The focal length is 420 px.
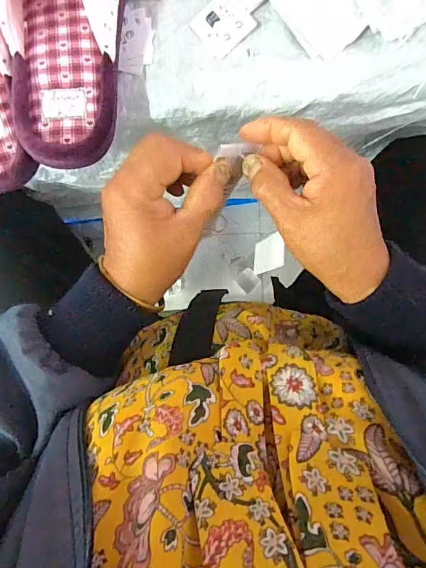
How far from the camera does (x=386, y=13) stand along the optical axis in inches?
12.88

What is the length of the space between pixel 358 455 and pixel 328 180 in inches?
6.19

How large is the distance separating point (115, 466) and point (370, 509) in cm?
11.5

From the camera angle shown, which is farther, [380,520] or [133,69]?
[133,69]

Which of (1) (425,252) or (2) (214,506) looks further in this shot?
(1) (425,252)

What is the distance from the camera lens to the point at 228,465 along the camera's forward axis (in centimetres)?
20.1

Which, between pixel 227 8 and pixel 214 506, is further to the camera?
pixel 227 8

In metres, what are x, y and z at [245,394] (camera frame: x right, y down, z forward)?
(0.018, 0.064, 0.248)

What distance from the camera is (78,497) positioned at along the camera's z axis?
0.19 metres

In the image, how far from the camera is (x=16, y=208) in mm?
516

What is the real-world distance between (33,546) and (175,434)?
2.95 inches

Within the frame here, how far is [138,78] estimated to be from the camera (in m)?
0.34

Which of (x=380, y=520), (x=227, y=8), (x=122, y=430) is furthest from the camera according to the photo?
(x=227, y=8)

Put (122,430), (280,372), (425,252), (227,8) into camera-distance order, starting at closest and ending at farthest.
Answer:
(122,430)
(280,372)
(227,8)
(425,252)

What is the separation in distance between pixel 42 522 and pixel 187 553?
0.07 m

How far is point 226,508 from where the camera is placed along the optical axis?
181 mm

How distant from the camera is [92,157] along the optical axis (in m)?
0.31

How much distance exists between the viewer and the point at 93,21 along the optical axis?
0.29m

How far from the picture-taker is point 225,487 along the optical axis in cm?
19.0

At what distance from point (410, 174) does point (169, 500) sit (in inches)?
17.69

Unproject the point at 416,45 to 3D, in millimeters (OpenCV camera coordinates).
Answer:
(161, -191, 334)

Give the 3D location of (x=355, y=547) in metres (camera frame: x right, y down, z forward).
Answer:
(0.052, 0.097, 0.165)

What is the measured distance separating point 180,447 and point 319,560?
0.247ft
